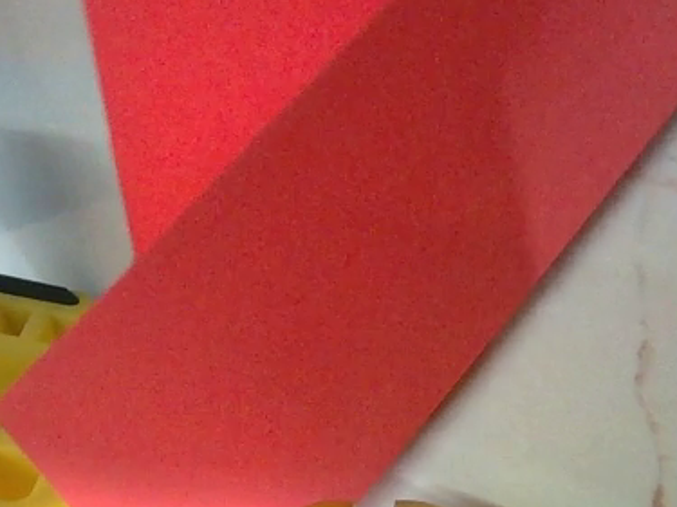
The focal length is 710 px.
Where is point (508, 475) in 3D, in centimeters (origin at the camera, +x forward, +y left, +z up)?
(8.7, -2.1, -2.8)

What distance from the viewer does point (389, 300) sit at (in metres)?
0.079

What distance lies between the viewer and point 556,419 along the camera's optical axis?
3.10 inches

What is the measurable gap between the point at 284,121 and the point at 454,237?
22mm

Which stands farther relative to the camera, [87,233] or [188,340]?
[87,233]

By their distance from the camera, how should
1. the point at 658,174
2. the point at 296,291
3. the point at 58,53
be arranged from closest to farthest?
the point at 658,174 < the point at 296,291 < the point at 58,53

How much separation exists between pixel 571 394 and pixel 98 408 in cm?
6.2

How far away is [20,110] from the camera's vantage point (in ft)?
0.565

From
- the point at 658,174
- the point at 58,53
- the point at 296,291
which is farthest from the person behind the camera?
the point at 58,53

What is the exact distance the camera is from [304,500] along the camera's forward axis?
0.094 meters

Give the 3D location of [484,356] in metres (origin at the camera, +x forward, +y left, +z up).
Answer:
(0.084, -0.018, -0.012)

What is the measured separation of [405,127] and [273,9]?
23 millimetres

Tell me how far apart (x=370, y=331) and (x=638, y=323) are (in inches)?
1.14

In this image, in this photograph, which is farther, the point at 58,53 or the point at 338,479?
the point at 58,53

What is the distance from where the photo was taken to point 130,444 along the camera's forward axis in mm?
98

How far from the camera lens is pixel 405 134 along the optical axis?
0.234 ft

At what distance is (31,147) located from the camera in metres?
0.174

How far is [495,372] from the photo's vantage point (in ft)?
0.274

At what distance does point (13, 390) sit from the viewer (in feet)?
0.336

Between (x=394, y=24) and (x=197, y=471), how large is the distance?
0.211 ft

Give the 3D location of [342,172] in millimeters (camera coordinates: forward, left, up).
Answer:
(76, 0, 9)
